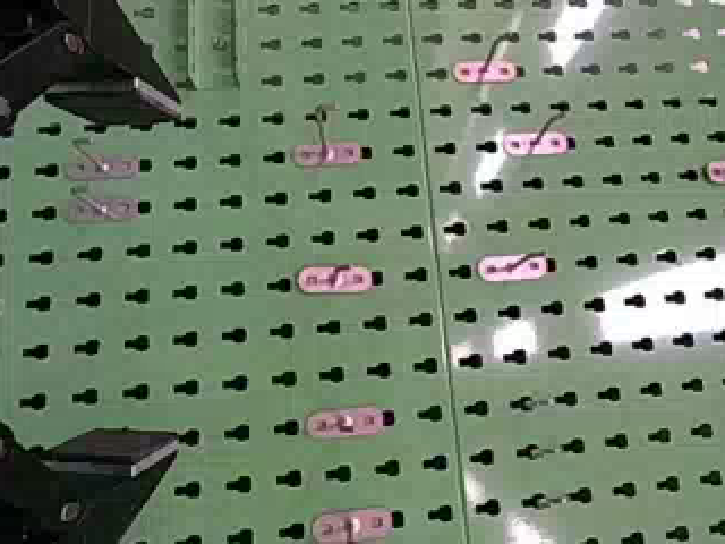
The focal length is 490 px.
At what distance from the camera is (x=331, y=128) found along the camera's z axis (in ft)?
1.957

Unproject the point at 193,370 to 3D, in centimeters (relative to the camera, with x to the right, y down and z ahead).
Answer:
(-17.8, 10.5, 53.4)

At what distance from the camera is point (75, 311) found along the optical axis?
54.7 cm

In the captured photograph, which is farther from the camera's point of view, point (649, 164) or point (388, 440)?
point (649, 164)

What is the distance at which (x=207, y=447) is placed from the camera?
51.9cm

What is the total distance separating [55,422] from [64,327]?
0.320 ft

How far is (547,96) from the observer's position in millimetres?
607

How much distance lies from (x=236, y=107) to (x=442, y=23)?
285 mm

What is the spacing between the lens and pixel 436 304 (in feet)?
1.806

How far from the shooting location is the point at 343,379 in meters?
0.532

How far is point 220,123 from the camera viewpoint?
1.972 ft

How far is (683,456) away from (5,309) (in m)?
0.759

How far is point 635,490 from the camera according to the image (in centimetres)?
51.2

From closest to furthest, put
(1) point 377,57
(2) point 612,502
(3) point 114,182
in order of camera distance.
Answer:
(2) point 612,502 < (3) point 114,182 < (1) point 377,57

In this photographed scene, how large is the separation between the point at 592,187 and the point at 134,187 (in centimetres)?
54.1

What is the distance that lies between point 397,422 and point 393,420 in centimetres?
1.1

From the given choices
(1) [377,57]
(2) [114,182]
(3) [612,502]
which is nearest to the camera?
(3) [612,502]

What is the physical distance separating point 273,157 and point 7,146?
0.975ft

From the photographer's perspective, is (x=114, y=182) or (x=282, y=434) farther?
(x=114, y=182)

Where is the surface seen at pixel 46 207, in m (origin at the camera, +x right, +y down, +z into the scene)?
(-0.352, -0.072, 0.574)

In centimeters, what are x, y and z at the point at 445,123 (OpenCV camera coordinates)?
(10.3, -18.3, 59.8)

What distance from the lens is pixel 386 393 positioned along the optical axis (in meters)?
0.530
